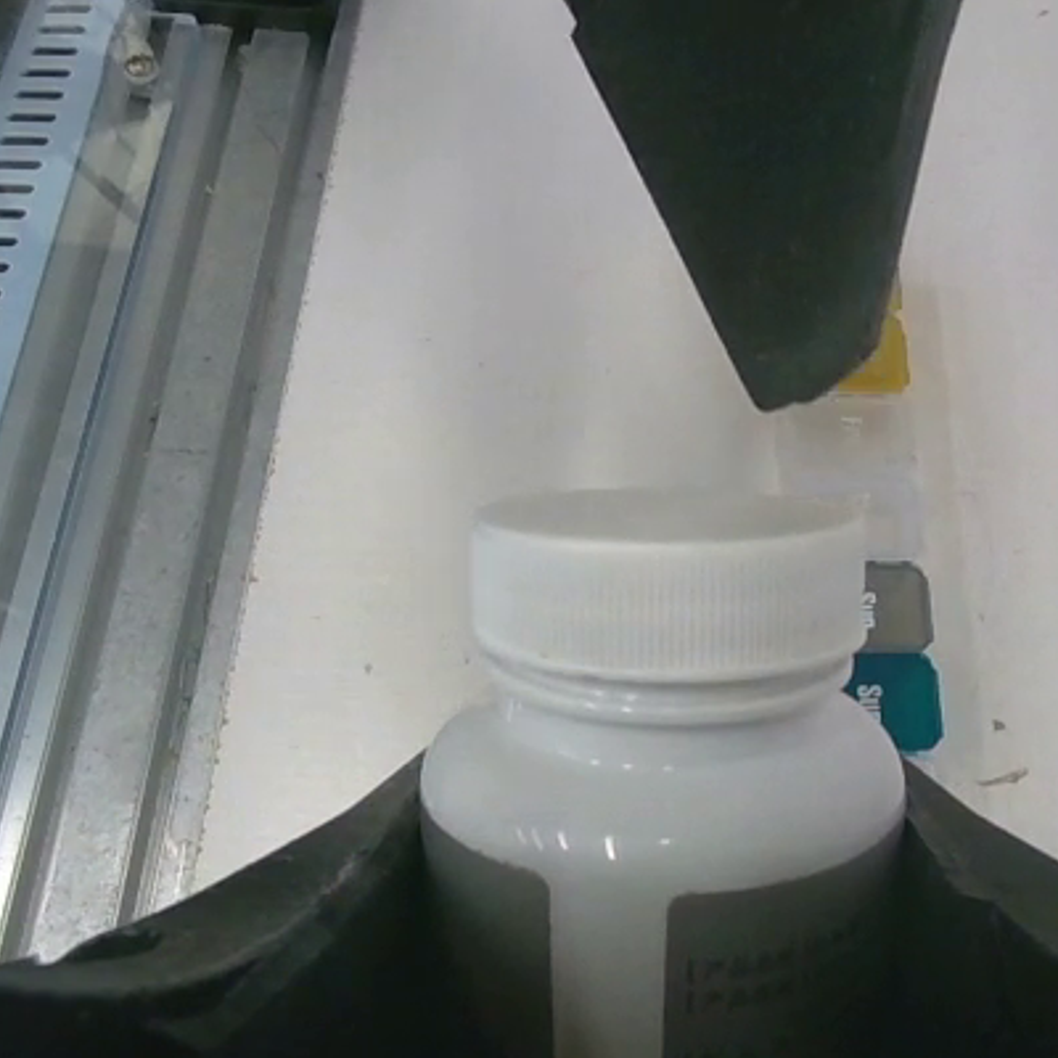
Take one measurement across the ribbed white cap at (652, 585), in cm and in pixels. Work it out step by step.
Actual size ≈ 3.6 cm
Edge pixels: (472, 585), (863, 585)
Size in pixels = 863 - 472 = 391 px
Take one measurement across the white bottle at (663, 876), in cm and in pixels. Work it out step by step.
Actual size ≈ 4.3 cm
Edge pixels: (435, 876), (887, 876)
Size in pixels = 887 - 435 = 452 px
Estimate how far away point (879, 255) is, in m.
0.119
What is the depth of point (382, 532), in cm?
32.3
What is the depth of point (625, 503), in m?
0.101
